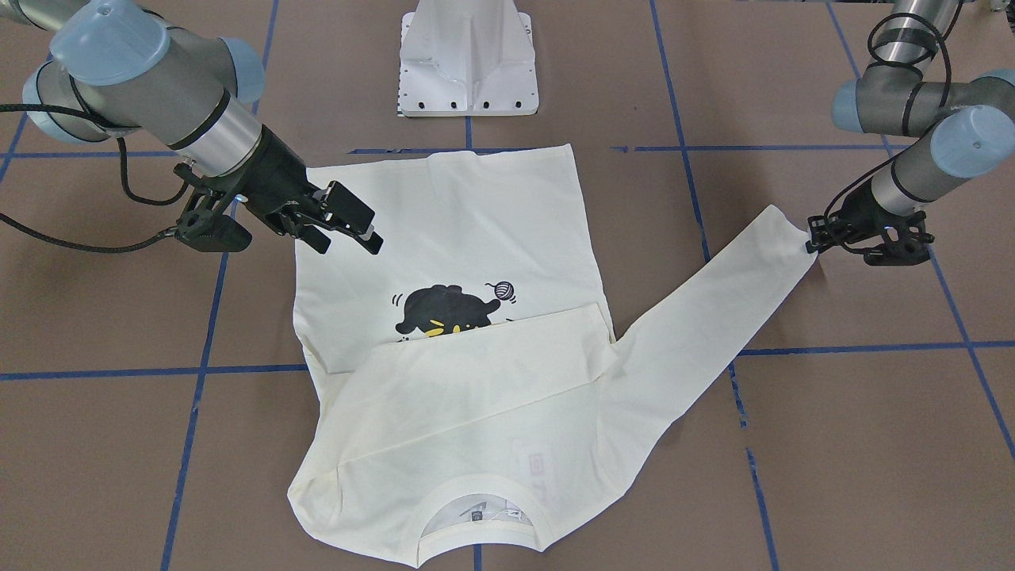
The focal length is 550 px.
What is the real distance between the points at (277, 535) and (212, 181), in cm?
47.6
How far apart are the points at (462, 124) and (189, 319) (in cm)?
56.9
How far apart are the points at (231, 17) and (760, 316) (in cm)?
116.5
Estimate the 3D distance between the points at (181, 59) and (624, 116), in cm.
79.1
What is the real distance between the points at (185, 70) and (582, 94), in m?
0.763
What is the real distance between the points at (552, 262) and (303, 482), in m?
0.494
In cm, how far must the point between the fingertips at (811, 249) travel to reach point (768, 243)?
7.3
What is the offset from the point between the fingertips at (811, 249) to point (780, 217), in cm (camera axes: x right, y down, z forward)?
-4.3, -5.7, 2.0
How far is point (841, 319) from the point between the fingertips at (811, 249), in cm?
13.1
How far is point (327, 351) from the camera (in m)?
0.828
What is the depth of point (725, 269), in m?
0.918
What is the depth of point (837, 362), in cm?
86.1
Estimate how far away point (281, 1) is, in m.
1.136
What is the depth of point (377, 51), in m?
1.087
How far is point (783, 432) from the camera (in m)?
0.812
